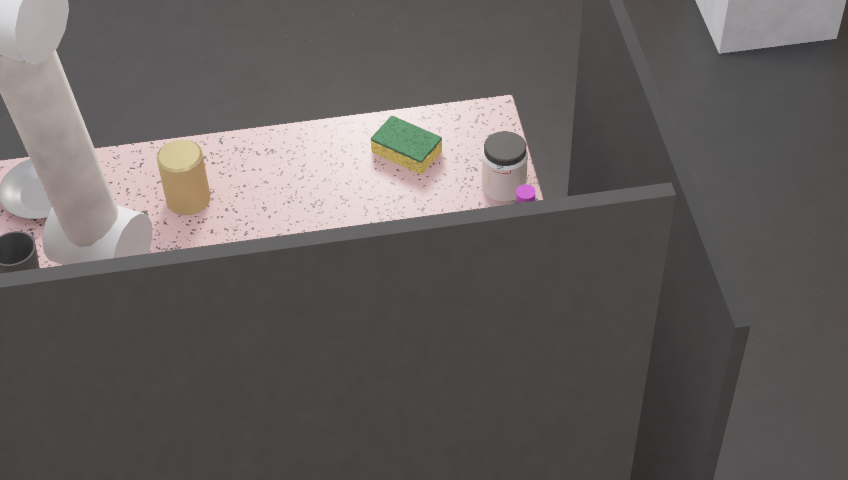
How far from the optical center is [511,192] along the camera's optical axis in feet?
7.875

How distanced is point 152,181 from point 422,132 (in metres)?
0.464

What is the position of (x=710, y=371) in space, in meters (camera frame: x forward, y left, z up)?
(2.002, -0.392, -0.180)

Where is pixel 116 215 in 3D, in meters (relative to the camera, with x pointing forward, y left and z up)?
(2.099, 0.442, 0.035)

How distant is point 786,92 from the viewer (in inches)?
141.94

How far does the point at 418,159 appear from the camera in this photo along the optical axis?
244.1cm

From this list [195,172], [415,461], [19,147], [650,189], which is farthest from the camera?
[19,147]

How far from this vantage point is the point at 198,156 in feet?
7.713

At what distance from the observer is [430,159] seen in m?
2.469

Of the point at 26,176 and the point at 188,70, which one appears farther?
the point at 188,70

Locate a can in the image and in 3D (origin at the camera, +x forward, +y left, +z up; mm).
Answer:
(183, 177), at (2344, 386, 100)

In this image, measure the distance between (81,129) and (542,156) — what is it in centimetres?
170.7

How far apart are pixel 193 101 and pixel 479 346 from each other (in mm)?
1994

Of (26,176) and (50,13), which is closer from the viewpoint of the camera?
(50,13)

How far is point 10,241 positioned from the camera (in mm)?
2269

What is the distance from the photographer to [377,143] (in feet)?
8.115

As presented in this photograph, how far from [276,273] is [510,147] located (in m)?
0.814

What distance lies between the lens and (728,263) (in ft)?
10.660
